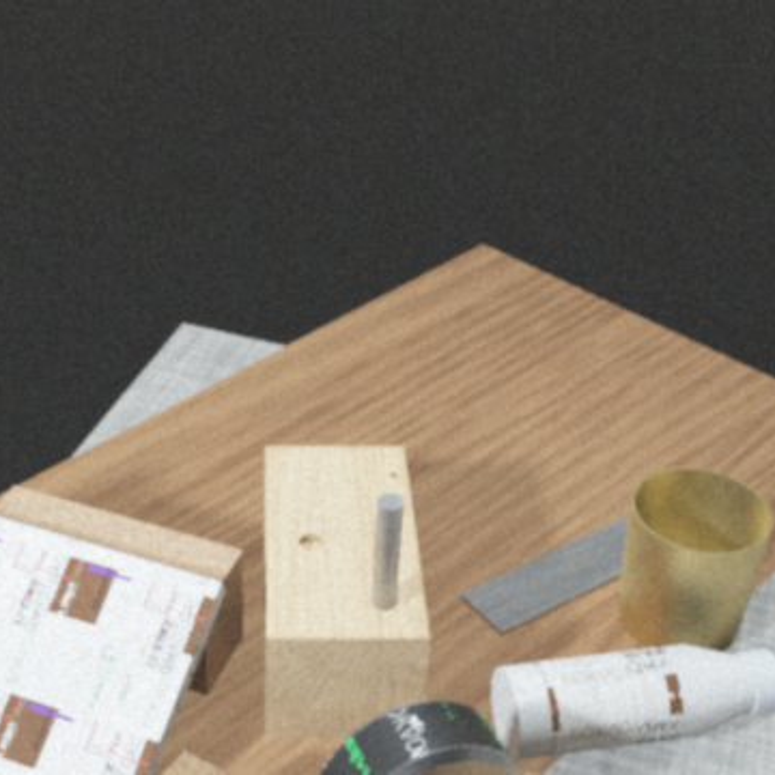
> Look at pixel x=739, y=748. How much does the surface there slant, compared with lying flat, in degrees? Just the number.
0
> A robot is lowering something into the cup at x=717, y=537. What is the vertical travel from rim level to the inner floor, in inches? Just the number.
3
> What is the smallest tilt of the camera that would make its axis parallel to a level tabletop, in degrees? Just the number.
34
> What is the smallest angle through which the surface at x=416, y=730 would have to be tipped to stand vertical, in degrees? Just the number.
86
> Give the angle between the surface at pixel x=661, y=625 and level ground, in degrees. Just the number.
86
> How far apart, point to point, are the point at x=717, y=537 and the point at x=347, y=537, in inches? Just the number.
8
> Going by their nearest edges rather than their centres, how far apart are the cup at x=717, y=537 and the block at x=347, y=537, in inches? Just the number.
4
